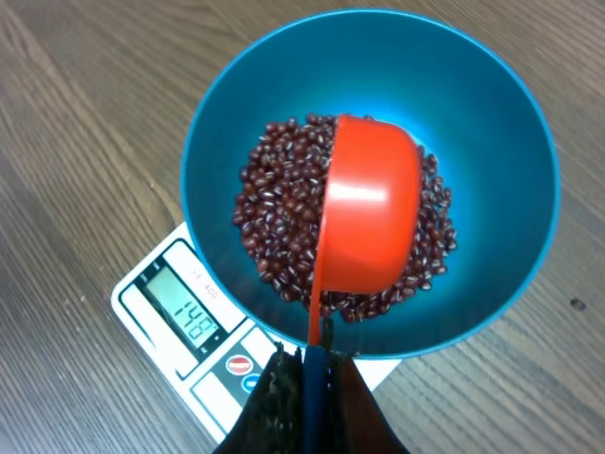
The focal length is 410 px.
<question>Is pixel (226, 62) less than 20 centimeters away from where the picture was taken?</question>
<answer>no</answer>
<question>Pixel (280, 421) or pixel (339, 235): which one is nearer the camera?</question>
<answer>pixel (280, 421)</answer>
<question>Checking: how far is pixel (214, 220) from my camera right now? [cm]</question>
<answer>21 centimeters</answer>
<question>Checking: how far is pixel (322, 424) from my camera right now? [cm]</question>
<answer>7 centimeters</answer>
<question>For pixel (160, 35) and pixel (203, 367), which is farther from the camera?</question>
<answer>pixel (160, 35)</answer>
